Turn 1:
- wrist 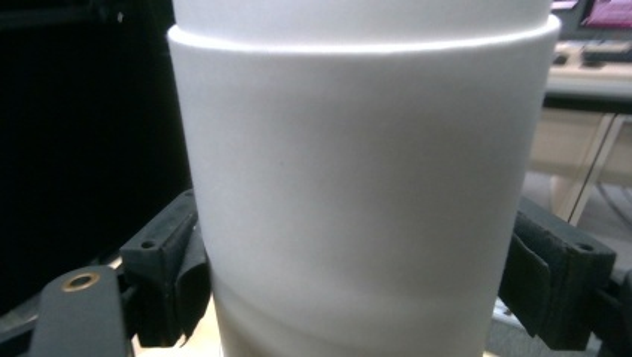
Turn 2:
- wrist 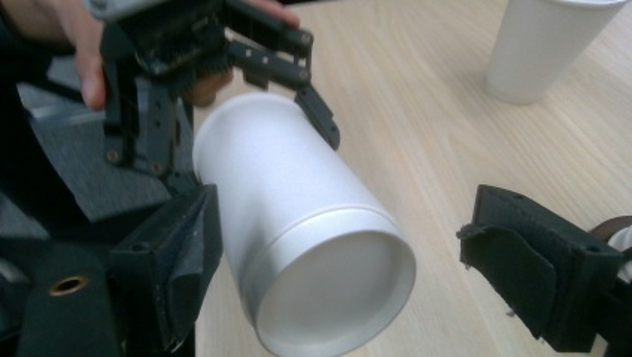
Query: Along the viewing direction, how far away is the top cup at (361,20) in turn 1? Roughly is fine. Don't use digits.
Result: four centimetres
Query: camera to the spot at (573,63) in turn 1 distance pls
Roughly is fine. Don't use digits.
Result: one hundred twenty-one centimetres
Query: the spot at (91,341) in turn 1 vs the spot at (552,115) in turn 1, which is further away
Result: the spot at (552,115) in turn 1
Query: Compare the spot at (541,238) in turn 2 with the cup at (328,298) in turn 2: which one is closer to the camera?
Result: the spot at (541,238) in turn 2
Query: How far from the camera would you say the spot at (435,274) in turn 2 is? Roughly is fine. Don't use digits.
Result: twenty-four centimetres
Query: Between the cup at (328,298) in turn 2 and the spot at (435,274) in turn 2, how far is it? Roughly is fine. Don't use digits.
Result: fifteen centimetres
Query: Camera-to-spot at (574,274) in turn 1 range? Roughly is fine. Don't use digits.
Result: seven centimetres
